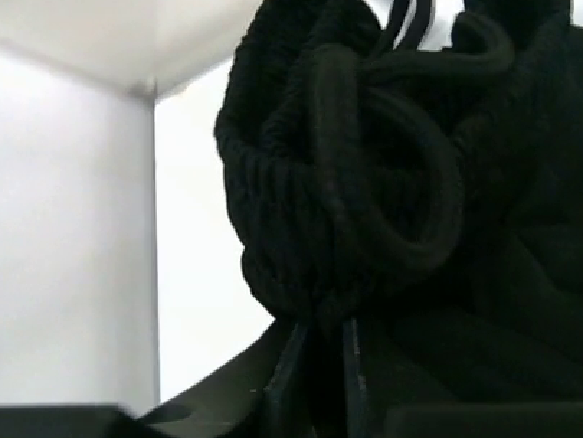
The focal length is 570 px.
how far away is the thick ribbed waistband at x=284, y=212 from the camera in this shot
Measure in centimetres. A rough figure will do.
12
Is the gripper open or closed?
It looks closed
how far the thick ribbed waistband at x=284, y=212 from the point at x=107, y=252
Measure in centimetres. A rough figure will do.
67
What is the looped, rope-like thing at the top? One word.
Drawstring
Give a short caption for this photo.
Dark gathered fabric near white walls
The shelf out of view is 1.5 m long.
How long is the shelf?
The shelf is 1.5 m long.
